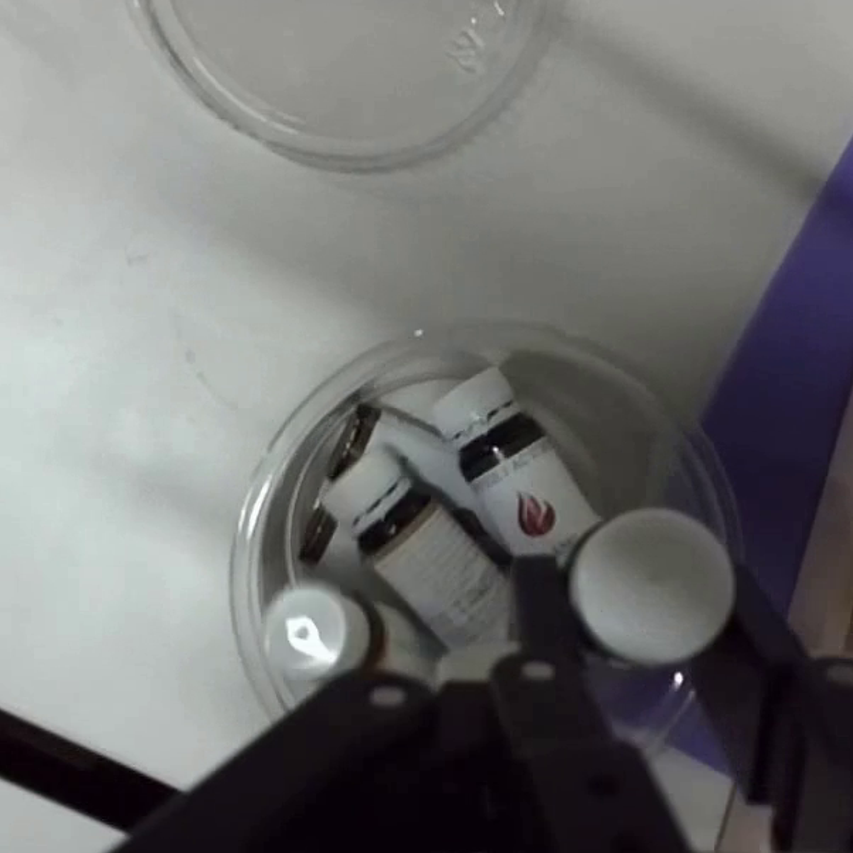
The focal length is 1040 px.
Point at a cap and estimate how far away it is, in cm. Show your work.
Location: (652, 583)
Endpoints: (618, 517), (691, 656)
Size in the image = sqrt((691 - 618)^2 + (656 - 517)^2) = 157 px
True size ≈ 2.3 cm
Depth = focal length * true size / size in the image = 1040 * 2.3 / 157 = 15.2 cm
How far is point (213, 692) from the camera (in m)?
0.31
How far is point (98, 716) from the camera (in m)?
0.31
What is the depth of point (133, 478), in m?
0.30
